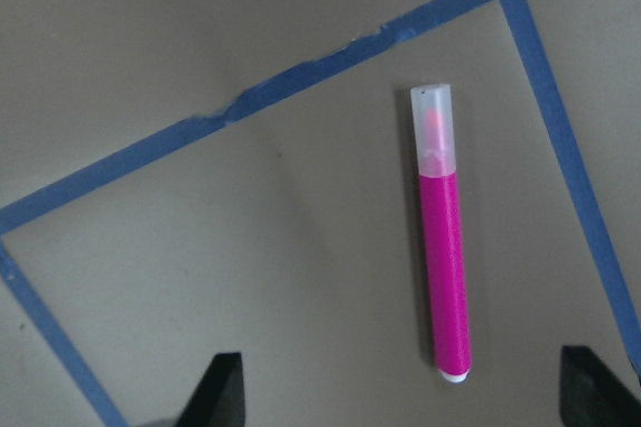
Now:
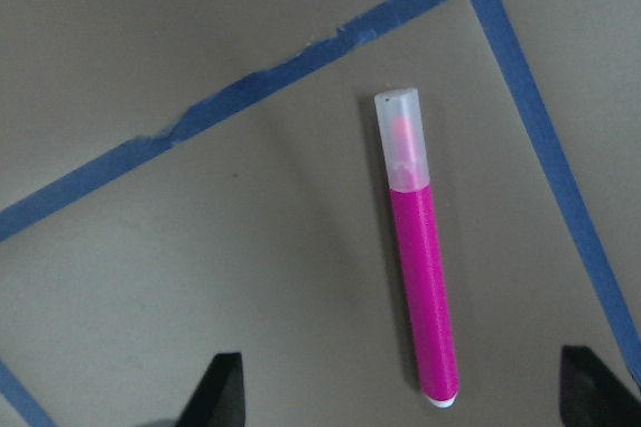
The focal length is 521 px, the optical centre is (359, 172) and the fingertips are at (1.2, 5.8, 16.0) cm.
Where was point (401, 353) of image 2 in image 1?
[418, 328]
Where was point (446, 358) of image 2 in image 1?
[461, 334]
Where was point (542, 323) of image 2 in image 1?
[552, 309]
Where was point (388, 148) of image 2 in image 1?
[420, 137]
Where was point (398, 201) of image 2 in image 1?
[426, 185]
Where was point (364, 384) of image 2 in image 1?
[383, 357]
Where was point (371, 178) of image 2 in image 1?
[402, 164]
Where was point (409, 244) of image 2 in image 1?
[434, 226]
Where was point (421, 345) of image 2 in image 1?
[439, 321]
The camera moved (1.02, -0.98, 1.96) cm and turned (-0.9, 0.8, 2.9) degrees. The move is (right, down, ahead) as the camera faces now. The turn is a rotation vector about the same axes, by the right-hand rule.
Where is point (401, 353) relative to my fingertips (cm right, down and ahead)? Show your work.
Match in image 1: (418, 328)
Lens distortion: small
Without the rotation = (418, 328) rotated by (0.9, -0.8, -2.9) degrees = (418, 316)
Disparity in y = 316 - 353 = -37 px
Pixels from centre = 316 - 172 = 144 px
Depth = (focal length * move down - pixels from centre * move ahead) / disparity = (521 * (-0.98) - 144 * 1.96) / (-37) = (-510.58 - 282.24) / (-37) = -792.82 / (-37) = 21.4 cm
Right of the camera = (x - centre x) * depth / focal length = (401 - 359) * 21.4 / 521 = 1.7 cm
Down from the camera = (y - centre y) * depth / focal length = (353 - 172) * 21.4 / 521 = 7.4 cm
Offset = (right, down, depth) - fingertips = (1.7, 7.4, 21.4) - (1.2, 5.8, 16.0) = (0.5, 1.6, 5.4) cm
Between the fingers? no
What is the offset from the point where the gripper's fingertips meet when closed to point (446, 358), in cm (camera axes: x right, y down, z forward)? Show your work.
Match in image 1: (461, 334)
Lens distortion: small
Without the rotation = (461, 334) rotated by (0.9, -0.8, -2.9) degrees = (461, 320)
Disparity in y = 320 - 358 = -38 px
Pixels from centre = 320 - 172 = 148 px
Depth = (focal length * move down - pixels from centre * move ahead) / disparity = (521 * (-0.98) - 148 * 1.96) / (-38) = (-510.58 - 290.08) / (-38) = -800.66 / (-38) = 21.1 cm
Right of the camera = (x - centre x) * depth / focal length = (446 - 359) * 21.1 / 521 = 3.5 cm
Down from the camera = (y - centre y) * depth / focal length = (358 - 172) * 21.1 / 521 = 7.5 cm
Offset = (right, down, depth) - fingertips = (3.5, 7.5, 21.1) - (1.2, 5.8, 16.0) = (2.3, 1.7, 5.1) cm
Between the fingers? no
